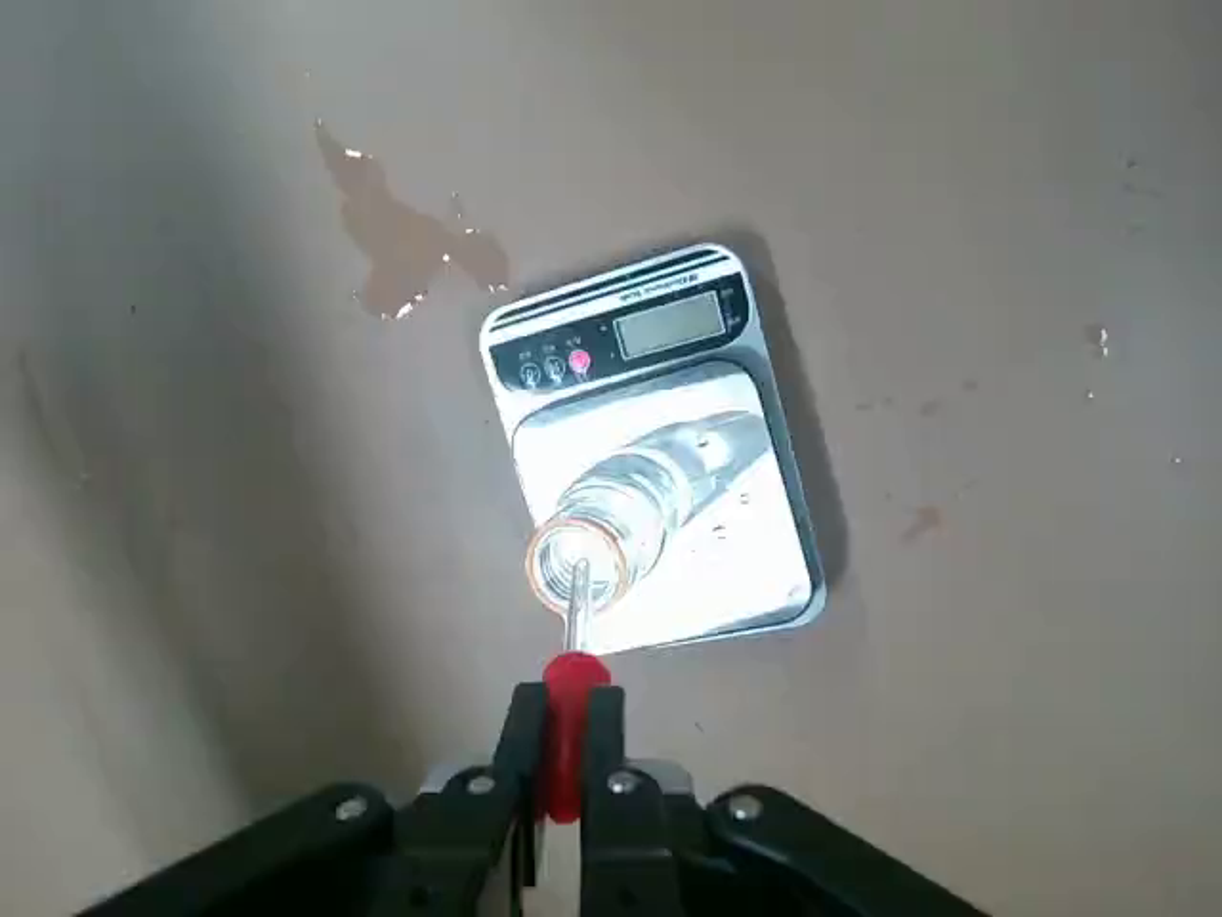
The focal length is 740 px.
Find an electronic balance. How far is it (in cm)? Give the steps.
Position in the image: (659, 446)
Edges: (605, 273), (691, 640)
Size in the image = √((691 − 605)² + (640 − 273)²) = 377 px
Real size ≈ 20.0 cm
Distance from the camera = focal length × real size / size in the image = 740 × 20.0 / 377 = 39.3 cm
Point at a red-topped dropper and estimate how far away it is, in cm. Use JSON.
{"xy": [573, 679], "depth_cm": 15.1}
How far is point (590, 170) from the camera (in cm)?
38.5
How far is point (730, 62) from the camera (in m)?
0.356
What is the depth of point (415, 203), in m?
0.414
